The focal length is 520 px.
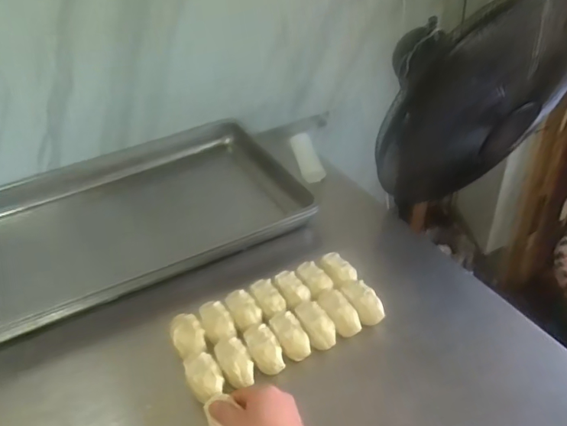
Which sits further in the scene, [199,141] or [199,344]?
[199,141]

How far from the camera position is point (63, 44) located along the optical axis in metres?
0.930

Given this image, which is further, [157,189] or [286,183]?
[157,189]

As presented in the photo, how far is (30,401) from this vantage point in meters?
0.695

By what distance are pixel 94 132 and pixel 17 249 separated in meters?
0.284

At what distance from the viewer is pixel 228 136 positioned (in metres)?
1.179

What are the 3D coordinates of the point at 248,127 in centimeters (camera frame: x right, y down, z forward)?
(-8.0, -19.7, 118.7)

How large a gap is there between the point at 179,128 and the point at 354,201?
0.415m

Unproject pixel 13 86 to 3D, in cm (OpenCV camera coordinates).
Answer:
(-48.4, -22.7, 92.1)

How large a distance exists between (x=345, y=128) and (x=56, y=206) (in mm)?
699

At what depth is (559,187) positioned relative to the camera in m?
1.373

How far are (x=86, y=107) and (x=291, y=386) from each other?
67.5 centimetres

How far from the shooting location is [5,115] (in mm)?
941

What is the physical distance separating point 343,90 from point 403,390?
79.2 centimetres

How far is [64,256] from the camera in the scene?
43.79 inches

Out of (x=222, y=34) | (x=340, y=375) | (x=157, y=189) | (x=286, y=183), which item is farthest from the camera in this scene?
(x=157, y=189)

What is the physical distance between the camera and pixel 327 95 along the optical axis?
48.90 inches

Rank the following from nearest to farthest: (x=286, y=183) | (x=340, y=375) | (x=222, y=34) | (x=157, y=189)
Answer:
(x=340, y=375) < (x=286, y=183) < (x=222, y=34) < (x=157, y=189)

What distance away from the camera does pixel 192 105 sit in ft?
3.620

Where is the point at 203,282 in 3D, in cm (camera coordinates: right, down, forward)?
(-13.9, 12.1, 89.9)

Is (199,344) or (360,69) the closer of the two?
(199,344)

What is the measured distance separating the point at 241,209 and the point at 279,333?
577 millimetres

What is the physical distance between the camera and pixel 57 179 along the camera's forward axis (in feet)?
3.499
